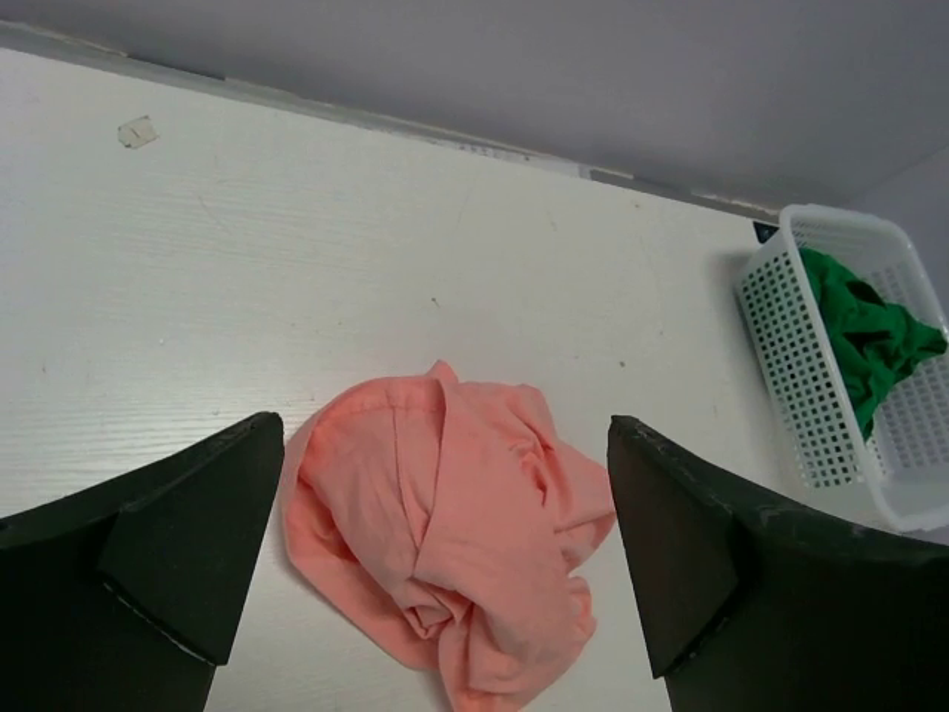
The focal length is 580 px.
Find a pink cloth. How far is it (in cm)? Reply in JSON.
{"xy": [442, 518], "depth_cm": 35.9}
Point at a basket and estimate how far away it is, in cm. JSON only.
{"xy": [905, 473], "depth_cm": 70.4}
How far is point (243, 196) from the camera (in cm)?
46.5
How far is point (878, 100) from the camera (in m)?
0.628
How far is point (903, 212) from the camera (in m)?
0.760
